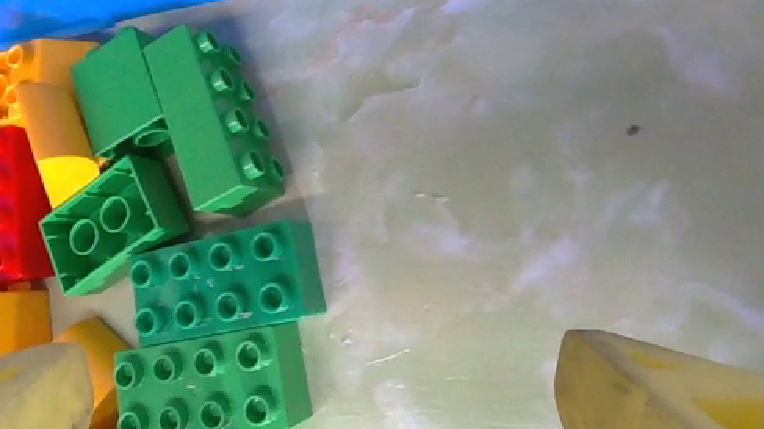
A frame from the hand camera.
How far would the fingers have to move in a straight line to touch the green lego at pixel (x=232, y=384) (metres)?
0.11 m
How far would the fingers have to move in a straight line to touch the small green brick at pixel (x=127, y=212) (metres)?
0.14 m
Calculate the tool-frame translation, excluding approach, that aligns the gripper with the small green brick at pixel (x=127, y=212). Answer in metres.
0.07 m to the left and 0.05 m down
